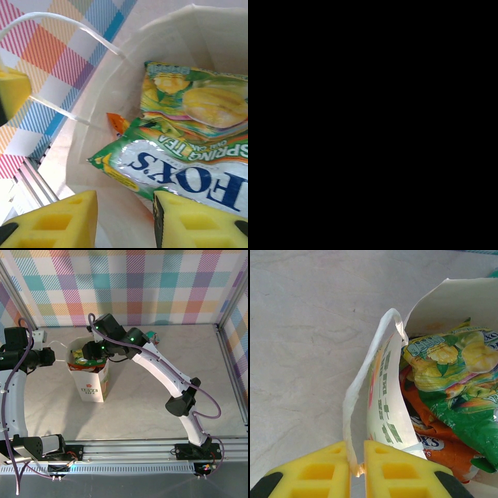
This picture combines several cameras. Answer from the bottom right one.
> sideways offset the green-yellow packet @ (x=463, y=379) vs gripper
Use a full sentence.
The left-right offset of the green-yellow packet @ (x=463, y=379) with respect to the end effector is 0.093 m to the right.
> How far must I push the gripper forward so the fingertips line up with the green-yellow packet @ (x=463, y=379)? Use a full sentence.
The green-yellow packet @ (x=463, y=379) lies ahead of the gripper tips, along the gripper axis, by 0.089 m.
